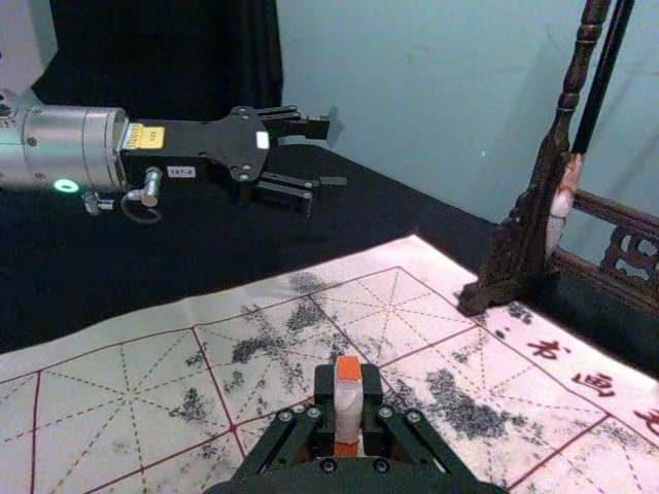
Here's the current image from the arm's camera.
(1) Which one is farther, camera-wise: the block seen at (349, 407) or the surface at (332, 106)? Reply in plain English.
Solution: Measured from the camera, the farther of the block seen at (349, 407) and the surface at (332, 106) is the surface at (332, 106).
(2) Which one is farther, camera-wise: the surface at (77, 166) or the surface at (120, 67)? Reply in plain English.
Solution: Measured from the camera, the farther of the surface at (77, 166) and the surface at (120, 67) is the surface at (120, 67).
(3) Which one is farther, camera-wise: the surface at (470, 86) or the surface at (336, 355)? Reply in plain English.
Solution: Measured from the camera, the farther of the surface at (470, 86) and the surface at (336, 355) is the surface at (470, 86).
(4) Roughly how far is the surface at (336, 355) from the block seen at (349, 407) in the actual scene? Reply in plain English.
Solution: Straight-line distance, the surface at (336, 355) to the block seen at (349, 407): 146mm.
